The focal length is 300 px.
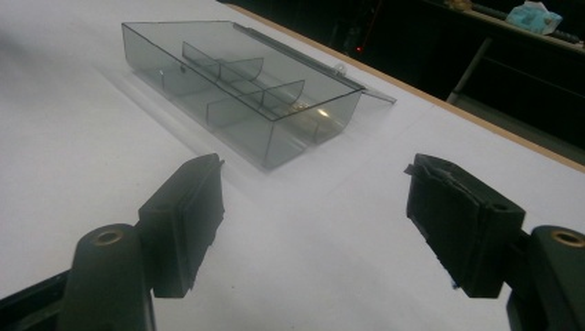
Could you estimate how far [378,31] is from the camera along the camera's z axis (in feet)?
6.13

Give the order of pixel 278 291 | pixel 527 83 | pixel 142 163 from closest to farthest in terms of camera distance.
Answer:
pixel 278 291 → pixel 142 163 → pixel 527 83

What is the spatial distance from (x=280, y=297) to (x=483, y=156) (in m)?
0.28

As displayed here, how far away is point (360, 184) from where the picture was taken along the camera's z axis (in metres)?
0.23

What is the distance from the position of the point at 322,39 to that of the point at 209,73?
1.47m

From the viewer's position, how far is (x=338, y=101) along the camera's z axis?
24.2cm

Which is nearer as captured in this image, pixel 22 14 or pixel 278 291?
pixel 278 291

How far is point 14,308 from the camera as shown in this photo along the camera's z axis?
2.16 inches

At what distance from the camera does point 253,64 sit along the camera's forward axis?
0.33 m

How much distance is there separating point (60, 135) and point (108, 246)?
0.18 meters

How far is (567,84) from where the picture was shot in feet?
4.12

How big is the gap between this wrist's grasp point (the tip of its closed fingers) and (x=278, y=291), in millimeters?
67

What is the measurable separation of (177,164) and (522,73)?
5.333ft

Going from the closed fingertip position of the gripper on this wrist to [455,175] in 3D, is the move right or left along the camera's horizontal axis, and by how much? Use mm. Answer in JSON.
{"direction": "right", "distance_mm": 37}

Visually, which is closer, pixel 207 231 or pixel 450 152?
pixel 207 231

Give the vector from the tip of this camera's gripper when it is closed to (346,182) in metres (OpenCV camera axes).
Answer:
(0.033, 0.007, 0.115)

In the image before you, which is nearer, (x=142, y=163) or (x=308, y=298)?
(x=308, y=298)

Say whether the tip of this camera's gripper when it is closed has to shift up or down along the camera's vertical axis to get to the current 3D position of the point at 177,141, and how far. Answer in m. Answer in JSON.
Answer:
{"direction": "up", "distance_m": 0.024}

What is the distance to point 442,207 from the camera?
82mm

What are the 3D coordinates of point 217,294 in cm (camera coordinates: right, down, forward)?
(-3.5, 6.0, 13.8)

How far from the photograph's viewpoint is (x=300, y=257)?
16.5cm

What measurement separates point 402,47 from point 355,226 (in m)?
1.73

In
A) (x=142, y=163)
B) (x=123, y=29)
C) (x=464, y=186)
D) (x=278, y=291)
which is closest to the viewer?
(x=464, y=186)

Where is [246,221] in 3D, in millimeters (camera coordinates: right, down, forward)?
(-27, 33, 176)

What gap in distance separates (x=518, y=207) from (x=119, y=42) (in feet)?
1.28

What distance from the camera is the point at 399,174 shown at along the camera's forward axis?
25.4 centimetres

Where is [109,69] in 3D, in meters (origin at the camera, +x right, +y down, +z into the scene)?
(-0.172, -0.090, 0.281)
